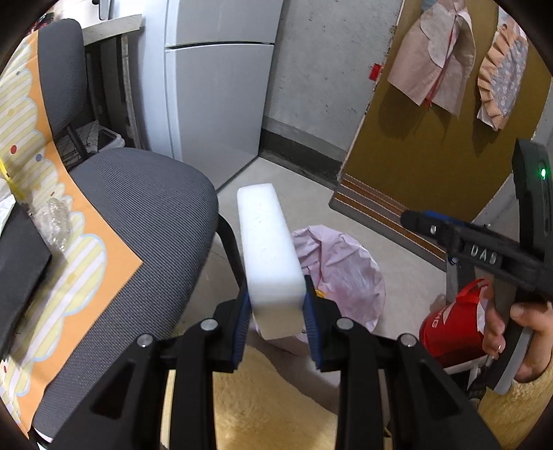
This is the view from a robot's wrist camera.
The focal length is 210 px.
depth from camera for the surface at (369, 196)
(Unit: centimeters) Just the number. 103.0
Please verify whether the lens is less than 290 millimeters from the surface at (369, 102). No
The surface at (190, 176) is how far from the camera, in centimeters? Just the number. 24.1
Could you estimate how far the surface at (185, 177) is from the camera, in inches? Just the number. 9.4
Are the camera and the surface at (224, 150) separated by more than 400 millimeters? Yes
